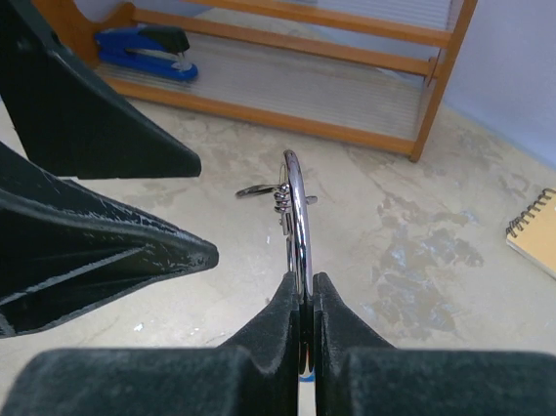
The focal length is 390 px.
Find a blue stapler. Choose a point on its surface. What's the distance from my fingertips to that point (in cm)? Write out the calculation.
Where the fingertips would meet: pixel (307, 280), depth: about 15.0 cm
Blue stapler: pixel (152, 49), depth: about 52.0 cm
Forward = object depth - fingertip depth = 52.0 - 15.0 = 37.0 cm
Right of the fingertips: about -21.5 cm
Down from the fingertips: about -27.6 cm
Total distance = sqrt(forward^2 + right^2 + down^2) = sqrt(37.0^2 + (-21.5)^2 + (-27.6)^2) = 50.9 cm
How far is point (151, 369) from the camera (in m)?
0.033
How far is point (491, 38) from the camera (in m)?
0.476
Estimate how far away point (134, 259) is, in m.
0.146
